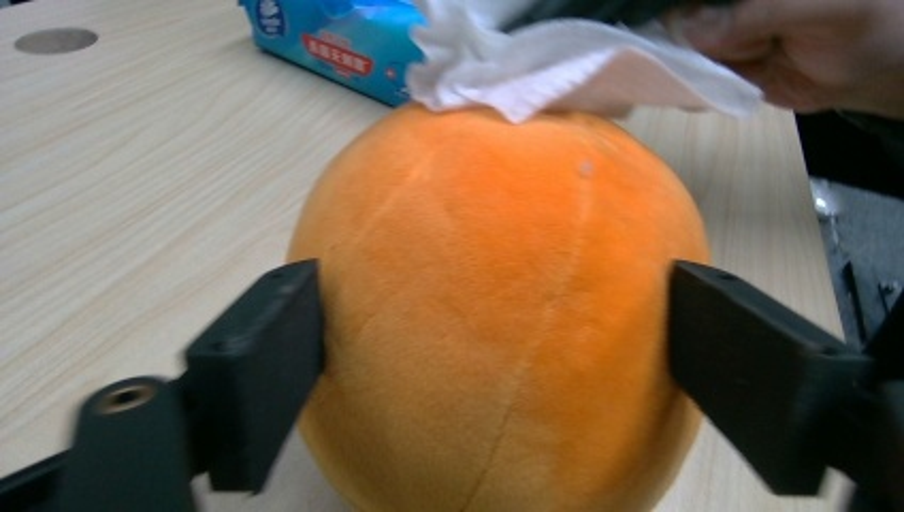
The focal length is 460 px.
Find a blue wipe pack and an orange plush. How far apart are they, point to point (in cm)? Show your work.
Blue wipe pack: pixel (344, 37), depth ≈ 29.0 cm
Orange plush: pixel (493, 231), depth ≈ 8.2 cm
Gap in the image plane ≈ 15.3 cm
Depth gap = 29.0 − 8.2 = 20.8 cm
Straight-line distance = √(gap in the image plane² + depth gap²) = √(15.3² + 20.8²) = 25.8 cm
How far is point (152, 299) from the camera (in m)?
0.18
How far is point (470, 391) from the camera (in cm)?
7.6
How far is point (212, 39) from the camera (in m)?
0.36
